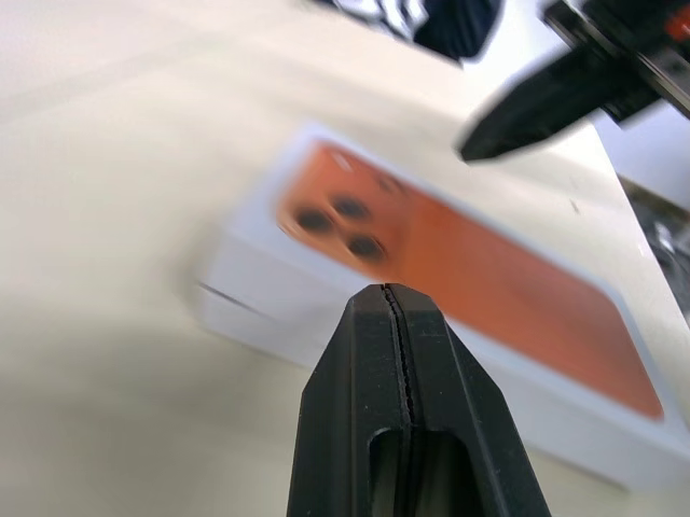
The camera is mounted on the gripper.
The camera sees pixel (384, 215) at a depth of 0.159 m.
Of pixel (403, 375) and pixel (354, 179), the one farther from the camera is pixel (354, 179).
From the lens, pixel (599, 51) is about 0.180 m away.
